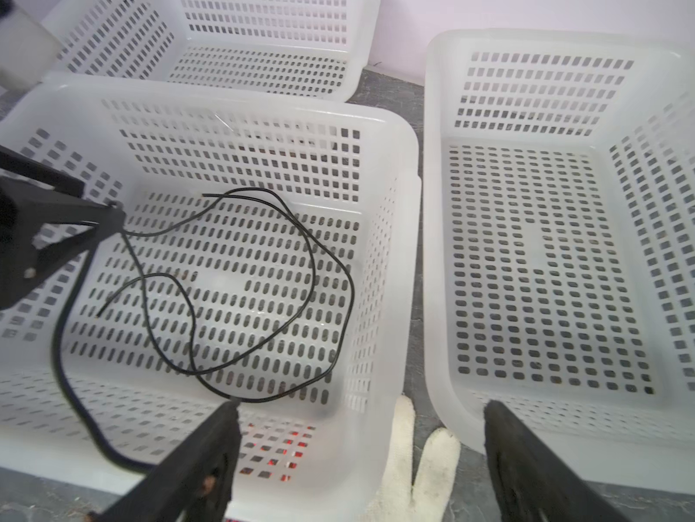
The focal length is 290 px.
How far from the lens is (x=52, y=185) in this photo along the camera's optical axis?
0.672ft

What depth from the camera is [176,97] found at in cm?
26.5

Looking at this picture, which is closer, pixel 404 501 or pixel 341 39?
pixel 404 501

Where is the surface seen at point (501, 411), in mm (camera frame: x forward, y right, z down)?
(84, 45, 41)

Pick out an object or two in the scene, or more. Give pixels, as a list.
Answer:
- black cable [348,294]

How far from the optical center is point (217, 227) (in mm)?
324

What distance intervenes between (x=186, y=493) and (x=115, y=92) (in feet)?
1.074

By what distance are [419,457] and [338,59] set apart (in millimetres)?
477

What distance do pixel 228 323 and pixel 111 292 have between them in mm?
127

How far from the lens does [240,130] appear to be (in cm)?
27.9

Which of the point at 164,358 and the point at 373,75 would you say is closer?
the point at 164,358

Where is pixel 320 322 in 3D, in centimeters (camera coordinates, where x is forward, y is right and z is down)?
(27.8, -2.4, 5.4)

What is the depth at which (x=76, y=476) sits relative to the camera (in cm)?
15.8

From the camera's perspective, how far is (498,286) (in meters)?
0.283

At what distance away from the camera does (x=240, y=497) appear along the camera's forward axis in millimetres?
150

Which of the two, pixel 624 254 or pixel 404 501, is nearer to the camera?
pixel 404 501

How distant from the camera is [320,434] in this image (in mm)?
226

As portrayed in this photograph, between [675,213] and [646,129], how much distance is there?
96 mm
